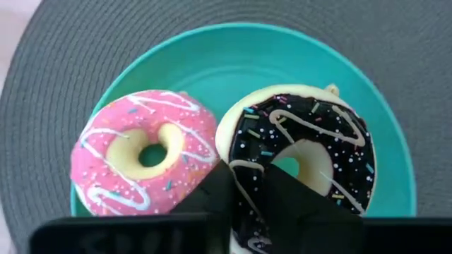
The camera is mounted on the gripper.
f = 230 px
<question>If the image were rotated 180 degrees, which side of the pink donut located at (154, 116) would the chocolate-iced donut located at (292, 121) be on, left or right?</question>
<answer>left</answer>
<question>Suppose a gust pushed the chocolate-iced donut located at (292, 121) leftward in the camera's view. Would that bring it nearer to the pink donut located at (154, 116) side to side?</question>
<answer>yes</answer>
